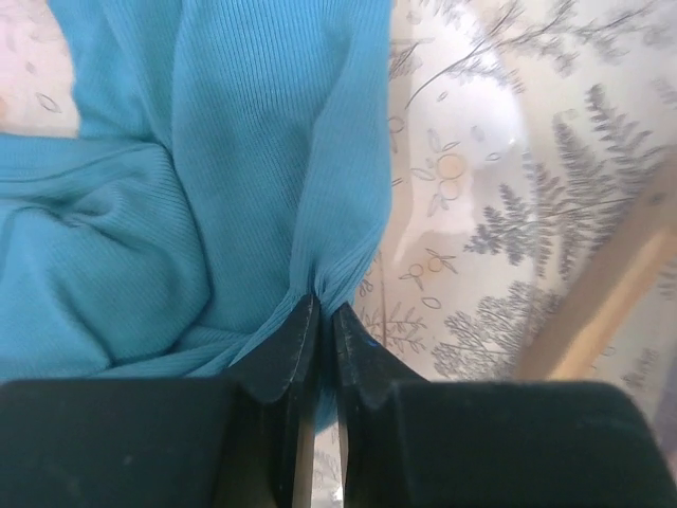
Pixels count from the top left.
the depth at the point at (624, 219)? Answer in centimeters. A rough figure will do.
18 centimeters
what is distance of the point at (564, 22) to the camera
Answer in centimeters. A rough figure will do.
17 centimeters
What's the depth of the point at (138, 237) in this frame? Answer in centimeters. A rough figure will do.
16 centimeters
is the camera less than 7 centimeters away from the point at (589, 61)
No
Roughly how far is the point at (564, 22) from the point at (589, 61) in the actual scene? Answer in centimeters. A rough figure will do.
2 centimeters
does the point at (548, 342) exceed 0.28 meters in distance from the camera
No
